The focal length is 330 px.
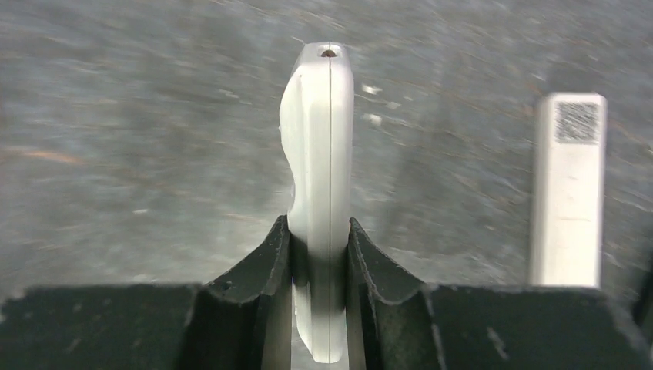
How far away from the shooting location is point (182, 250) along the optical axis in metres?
0.291

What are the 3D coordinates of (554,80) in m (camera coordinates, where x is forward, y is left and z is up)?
(0.252, -0.175, 0.080)

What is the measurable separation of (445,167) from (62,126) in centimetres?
35.1

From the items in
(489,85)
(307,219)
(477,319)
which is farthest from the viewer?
(489,85)

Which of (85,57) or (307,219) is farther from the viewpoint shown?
(85,57)

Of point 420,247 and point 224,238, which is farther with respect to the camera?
point 224,238

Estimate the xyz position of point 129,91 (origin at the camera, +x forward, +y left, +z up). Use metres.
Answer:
(0.304, 0.180, 0.087)

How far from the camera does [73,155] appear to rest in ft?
1.020

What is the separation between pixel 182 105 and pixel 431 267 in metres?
0.253

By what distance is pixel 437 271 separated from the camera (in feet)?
0.852

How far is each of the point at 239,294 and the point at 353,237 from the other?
0.055 m

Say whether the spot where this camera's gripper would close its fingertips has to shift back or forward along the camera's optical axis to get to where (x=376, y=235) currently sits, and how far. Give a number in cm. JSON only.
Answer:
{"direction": "forward", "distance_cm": 11.8}

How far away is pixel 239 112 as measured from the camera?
0.944ft

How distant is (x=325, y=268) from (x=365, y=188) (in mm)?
164

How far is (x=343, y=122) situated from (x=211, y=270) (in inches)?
9.44

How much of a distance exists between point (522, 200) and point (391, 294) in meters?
0.230

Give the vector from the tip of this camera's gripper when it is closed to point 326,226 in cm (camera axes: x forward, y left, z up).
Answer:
(-4.3, -0.2, 0.4)

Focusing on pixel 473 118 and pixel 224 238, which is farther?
pixel 224 238

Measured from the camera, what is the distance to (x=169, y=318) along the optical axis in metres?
0.034

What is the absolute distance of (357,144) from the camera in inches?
10.72

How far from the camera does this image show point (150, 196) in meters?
0.298

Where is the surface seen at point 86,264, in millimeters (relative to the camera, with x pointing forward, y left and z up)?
(305, 220, -73)

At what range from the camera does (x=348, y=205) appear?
106mm

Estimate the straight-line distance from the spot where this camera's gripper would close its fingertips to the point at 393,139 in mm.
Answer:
142

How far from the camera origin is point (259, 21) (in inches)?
11.33

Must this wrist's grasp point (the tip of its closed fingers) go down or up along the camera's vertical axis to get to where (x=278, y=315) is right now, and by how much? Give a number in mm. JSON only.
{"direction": "down", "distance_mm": 17}

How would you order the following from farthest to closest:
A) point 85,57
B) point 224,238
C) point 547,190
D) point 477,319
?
point 85,57
point 224,238
point 547,190
point 477,319
